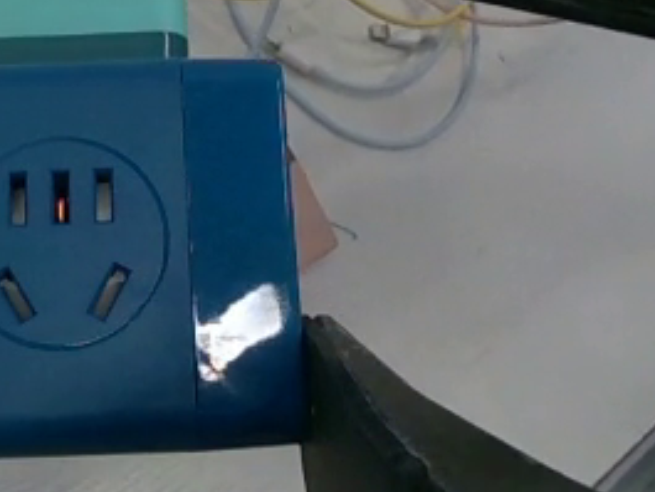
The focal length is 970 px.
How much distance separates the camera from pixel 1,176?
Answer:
Maybe 135 millimetres.
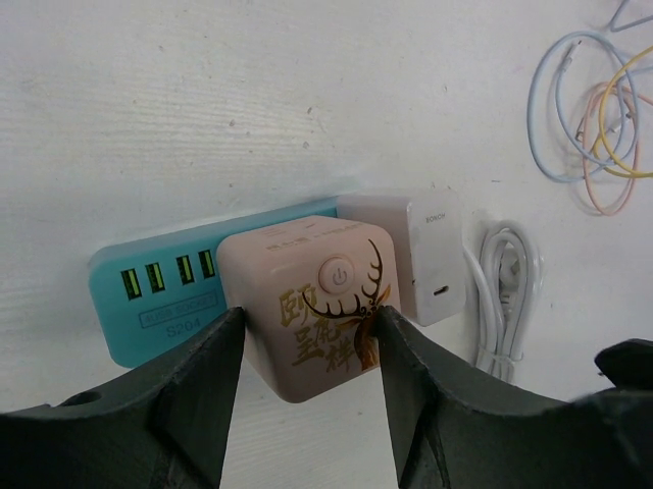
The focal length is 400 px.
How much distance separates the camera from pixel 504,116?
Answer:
Maybe 290 millimetres.
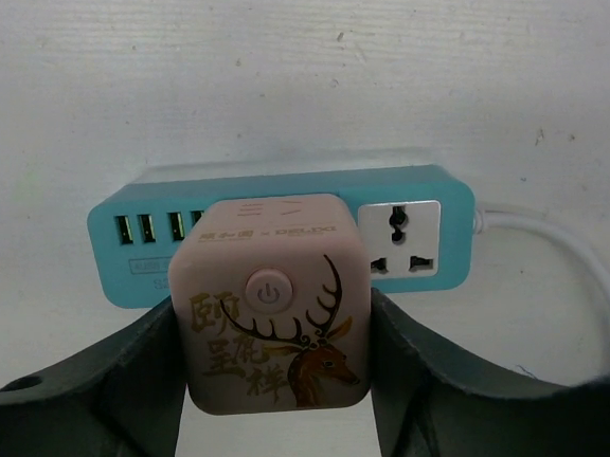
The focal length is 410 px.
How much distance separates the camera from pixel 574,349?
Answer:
Maybe 224 millimetres.
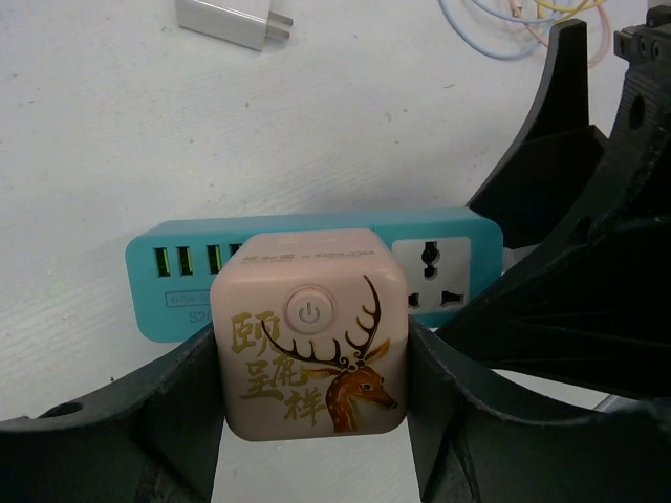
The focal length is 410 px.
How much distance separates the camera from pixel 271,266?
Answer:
Maybe 114 millimetres.
